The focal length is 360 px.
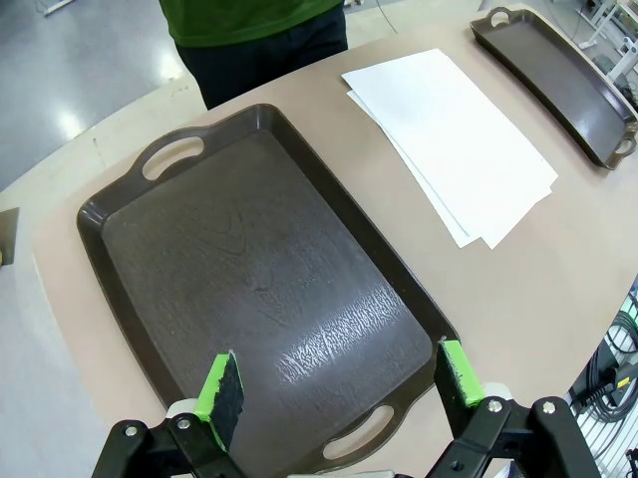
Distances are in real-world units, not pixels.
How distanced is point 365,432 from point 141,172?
0.39 metres

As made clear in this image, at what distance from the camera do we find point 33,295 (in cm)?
114.5

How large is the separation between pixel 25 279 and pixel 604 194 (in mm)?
1872

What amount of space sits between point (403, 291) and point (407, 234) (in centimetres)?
7.4

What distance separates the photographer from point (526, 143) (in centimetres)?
49.9

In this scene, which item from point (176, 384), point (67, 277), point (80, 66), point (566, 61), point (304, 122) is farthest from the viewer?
point (80, 66)

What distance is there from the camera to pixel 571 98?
55.6 cm

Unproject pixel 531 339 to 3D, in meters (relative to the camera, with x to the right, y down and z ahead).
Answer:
(0.274, 0.123, 0.393)

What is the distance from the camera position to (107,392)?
0.33 metres

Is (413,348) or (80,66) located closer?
(413,348)

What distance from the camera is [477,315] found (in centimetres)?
39.7

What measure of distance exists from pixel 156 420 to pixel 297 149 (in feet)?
1.15

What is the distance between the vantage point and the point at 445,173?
1.503 ft

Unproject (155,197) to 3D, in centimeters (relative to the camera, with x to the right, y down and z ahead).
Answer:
(-19.4, -5.5, 40.2)

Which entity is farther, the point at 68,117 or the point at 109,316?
the point at 68,117

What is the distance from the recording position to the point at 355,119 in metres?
0.47

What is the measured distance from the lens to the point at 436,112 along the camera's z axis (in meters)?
0.49

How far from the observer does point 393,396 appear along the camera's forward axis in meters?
0.35

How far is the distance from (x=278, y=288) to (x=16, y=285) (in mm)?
1455

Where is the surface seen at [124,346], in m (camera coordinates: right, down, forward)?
(-0.213, 0.114, 0.349)

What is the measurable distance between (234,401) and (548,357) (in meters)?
0.44

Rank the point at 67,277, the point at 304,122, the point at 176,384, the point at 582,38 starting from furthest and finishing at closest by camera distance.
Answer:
the point at 582,38
the point at 304,122
the point at 67,277
the point at 176,384

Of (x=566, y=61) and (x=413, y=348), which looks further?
(x=566, y=61)
